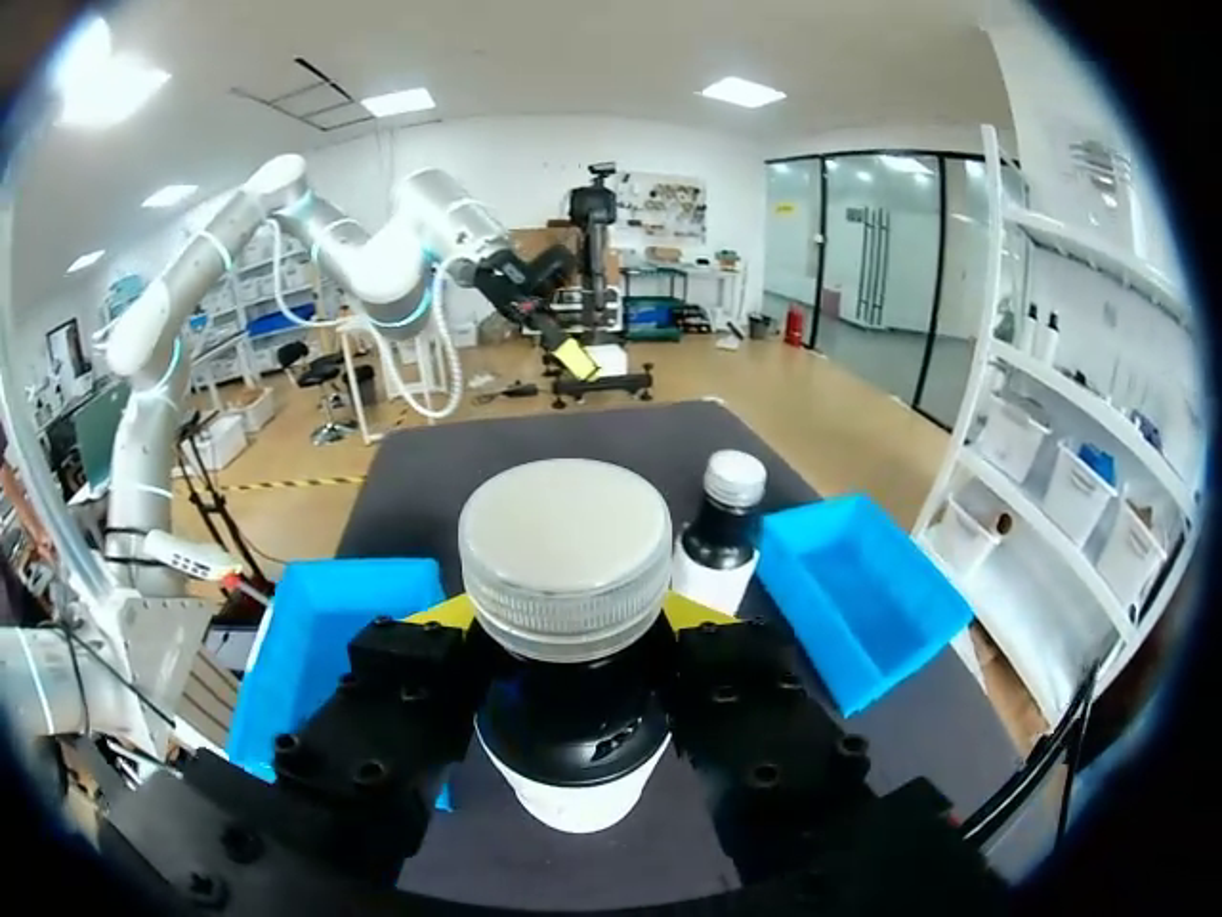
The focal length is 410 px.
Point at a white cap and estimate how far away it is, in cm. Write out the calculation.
Pixel: (562, 535)
Edge pixels: (463, 560), (669, 560)
Size in pixels = 669 - 463 = 206 px
True size ≈ 4.3 cm
Depth = focal length · true size / size in pixels = 410 · 4.3 / 206 = 8.6 cm
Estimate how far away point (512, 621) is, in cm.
7.4
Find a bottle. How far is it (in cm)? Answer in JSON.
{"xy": [715, 549], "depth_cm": 26.8}
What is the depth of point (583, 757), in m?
0.085
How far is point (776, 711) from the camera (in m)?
0.062
